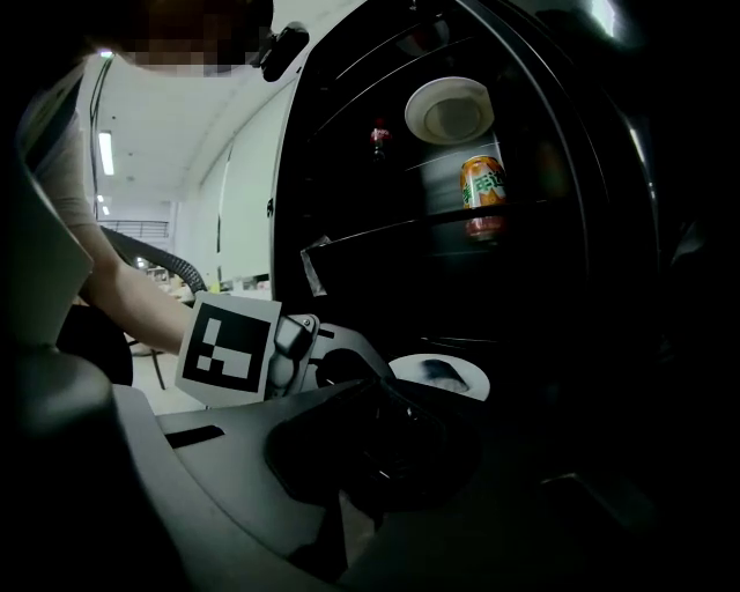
measured depth of the spot at pixel (282, 385) - 12.7 centimeters
closest to lens, the spot at pixel (317, 383) or the spot at pixel (502, 172) - the spot at pixel (317, 383)
fridge pixel - (346, 150)
